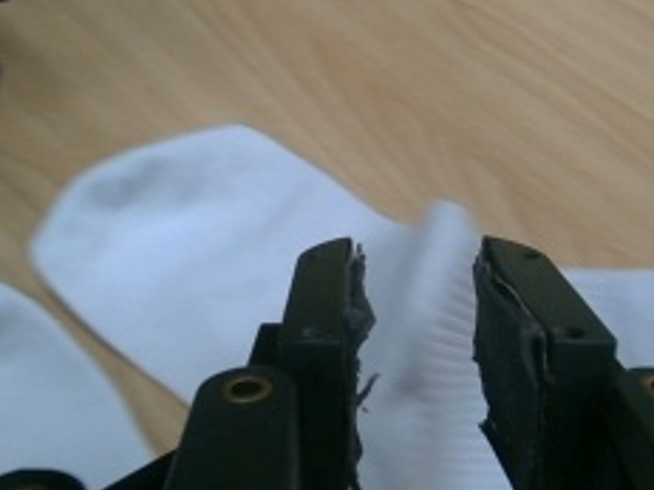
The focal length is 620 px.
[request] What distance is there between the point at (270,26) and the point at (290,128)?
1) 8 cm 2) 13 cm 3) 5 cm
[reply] 3) 5 cm
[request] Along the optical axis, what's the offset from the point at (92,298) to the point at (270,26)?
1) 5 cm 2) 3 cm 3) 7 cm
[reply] 1) 5 cm
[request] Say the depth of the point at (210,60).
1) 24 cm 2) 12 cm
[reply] 1) 24 cm
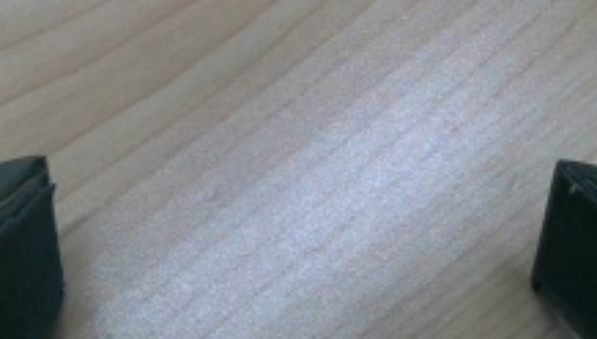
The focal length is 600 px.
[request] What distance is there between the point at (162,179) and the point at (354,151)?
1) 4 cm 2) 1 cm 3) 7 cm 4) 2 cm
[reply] 1) 4 cm
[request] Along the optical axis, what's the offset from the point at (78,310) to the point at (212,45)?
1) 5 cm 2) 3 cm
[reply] 2) 3 cm
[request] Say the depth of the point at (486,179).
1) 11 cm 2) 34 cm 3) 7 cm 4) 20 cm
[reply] 1) 11 cm
